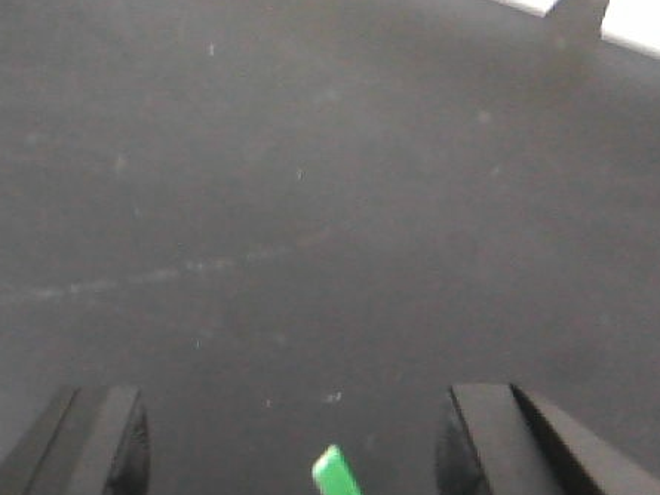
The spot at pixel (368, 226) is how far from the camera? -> Roughly 11.4 in from the viewpoint.
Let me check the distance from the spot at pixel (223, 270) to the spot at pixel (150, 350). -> I'd say 1.6 in.
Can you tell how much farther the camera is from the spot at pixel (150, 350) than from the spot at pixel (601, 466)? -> My estimate is 6.1 in.
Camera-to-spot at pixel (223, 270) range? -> 10.6 in or so.
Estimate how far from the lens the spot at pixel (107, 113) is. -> Maybe 12.7 in.
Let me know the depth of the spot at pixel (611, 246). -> 11.6 in from the camera.
